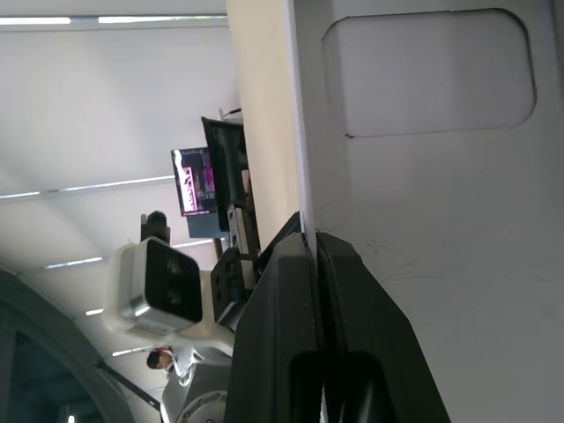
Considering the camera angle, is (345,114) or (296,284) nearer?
(296,284)

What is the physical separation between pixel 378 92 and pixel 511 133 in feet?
0.166

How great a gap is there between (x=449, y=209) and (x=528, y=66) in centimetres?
6.1

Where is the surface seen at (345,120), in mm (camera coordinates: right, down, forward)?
(23, -30, 116)

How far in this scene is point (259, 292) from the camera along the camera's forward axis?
0.072 m

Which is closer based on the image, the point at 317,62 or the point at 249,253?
the point at 317,62

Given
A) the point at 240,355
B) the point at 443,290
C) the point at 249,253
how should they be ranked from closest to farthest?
1. the point at 240,355
2. the point at 443,290
3. the point at 249,253

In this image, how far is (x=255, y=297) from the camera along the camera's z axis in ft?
0.235

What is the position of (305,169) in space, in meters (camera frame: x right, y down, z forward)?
(0.007, -0.011, 0.091)

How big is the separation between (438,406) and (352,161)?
7.6cm

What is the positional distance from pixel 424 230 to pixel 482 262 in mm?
22

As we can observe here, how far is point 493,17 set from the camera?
121mm

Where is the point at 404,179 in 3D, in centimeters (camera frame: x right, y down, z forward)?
(4.2, -1.1, 11.6)

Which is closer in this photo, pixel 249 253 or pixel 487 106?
pixel 487 106

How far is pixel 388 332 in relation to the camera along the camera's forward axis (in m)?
0.063

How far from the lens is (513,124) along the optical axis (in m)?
0.121

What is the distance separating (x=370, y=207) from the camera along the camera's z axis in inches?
4.50

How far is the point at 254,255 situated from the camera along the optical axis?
20.6cm

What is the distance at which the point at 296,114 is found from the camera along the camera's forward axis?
0.306 ft

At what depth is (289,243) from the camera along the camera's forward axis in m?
0.086

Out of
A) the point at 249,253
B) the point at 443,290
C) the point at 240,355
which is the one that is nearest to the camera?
the point at 240,355
